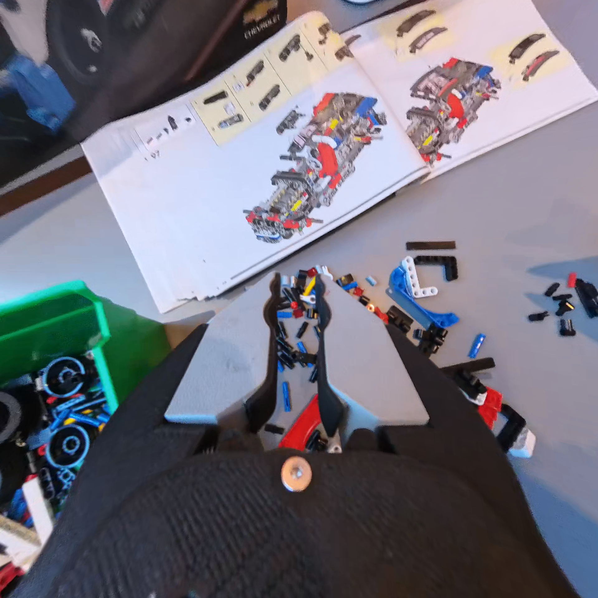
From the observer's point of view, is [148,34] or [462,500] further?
[148,34]

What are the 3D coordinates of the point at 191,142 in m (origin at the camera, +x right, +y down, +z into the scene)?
(-0.103, -0.151, 0.241)

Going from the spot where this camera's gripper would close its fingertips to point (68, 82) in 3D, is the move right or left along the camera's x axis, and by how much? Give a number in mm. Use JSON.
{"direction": "left", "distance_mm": 190}

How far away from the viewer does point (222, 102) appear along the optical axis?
0.243 meters

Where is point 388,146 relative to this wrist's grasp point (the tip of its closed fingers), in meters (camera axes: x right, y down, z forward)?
(0.082, -0.125, 0.078)

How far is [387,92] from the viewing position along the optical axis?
26.4 cm

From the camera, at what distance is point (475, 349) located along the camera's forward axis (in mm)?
227

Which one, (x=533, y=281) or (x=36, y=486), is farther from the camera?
(x=533, y=281)

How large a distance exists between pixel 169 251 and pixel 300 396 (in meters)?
0.174

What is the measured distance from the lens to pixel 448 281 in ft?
0.789

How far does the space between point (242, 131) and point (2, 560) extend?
38.2 cm

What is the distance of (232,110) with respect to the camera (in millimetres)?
241

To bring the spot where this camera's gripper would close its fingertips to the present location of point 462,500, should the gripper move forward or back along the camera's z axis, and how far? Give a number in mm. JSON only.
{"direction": "back", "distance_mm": 106}

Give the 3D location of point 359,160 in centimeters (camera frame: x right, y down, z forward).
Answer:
(5.6, -12.7, 23.0)

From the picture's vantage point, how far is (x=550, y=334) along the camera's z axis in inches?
9.34

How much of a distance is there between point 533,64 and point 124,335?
19.16 inches

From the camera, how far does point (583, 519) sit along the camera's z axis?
212mm

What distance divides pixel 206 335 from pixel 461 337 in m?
0.235

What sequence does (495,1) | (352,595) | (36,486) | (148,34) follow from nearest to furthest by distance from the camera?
(352,595), (36,486), (148,34), (495,1)

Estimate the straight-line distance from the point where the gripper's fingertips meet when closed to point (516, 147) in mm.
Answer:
299

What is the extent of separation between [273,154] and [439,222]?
17.5 cm

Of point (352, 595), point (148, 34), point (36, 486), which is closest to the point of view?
point (352, 595)

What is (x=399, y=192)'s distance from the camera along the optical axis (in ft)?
0.826

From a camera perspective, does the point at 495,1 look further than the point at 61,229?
Yes

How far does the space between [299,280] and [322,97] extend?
17.2 centimetres

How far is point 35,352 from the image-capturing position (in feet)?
0.568

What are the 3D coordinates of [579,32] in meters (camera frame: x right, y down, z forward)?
(0.330, -0.314, 0.296)
